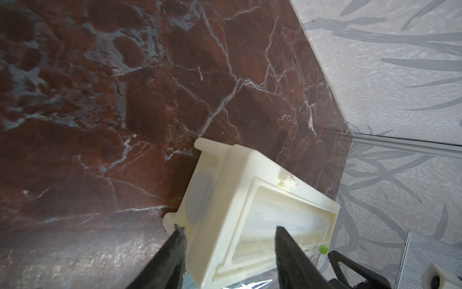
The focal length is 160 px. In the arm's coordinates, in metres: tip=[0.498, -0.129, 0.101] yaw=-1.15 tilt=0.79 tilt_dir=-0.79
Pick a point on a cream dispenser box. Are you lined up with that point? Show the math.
Cream dispenser box: pixel (232, 190)
Going straight down, the gripper lands at: (218, 225)
Gap right in the picture: about 0.012 m
Gap up in the picture: about 0.019 m
Picture right, in the arm's axes = (cos(yaw), sin(yaw)) = (cos(-1.15), sin(-1.15)) = (0.408, -0.913)
Picture up, in the arm's axes = (-sin(yaw), cos(yaw)) = (0.913, 0.408)
Move = gap right * picture right + gap up * picture up = 0.012 * (0.408, -0.913) + 0.019 * (0.913, 0.408) = (0.022, -0.003) m
New position = tip + move = (0.498, -0.129) + (0.022, -0.003) = (0.520, -0.132) m
Distance to move = sqrt(0.022^2 + (-0.003)^2) = 0.022 m
Lined up (within 0.02 m)? 0.022 >= 0.02, so no
